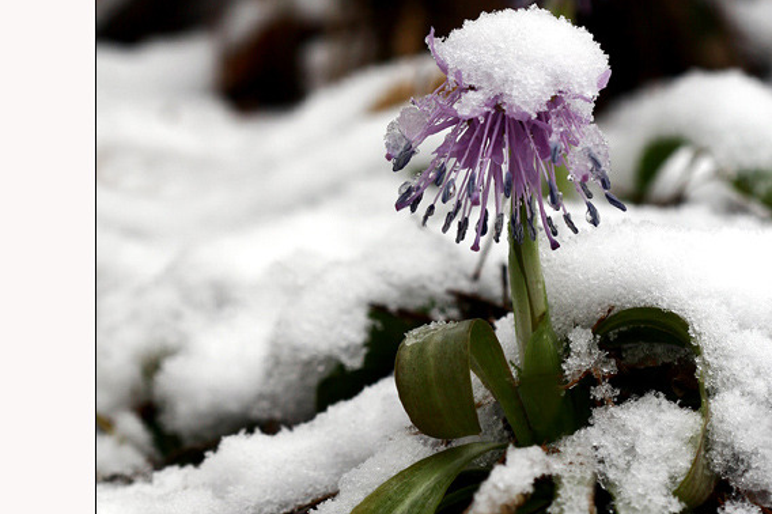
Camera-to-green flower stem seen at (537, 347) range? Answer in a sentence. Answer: The green flower stem seen at (537, 347) sits 28.7 centimeters from the camera.
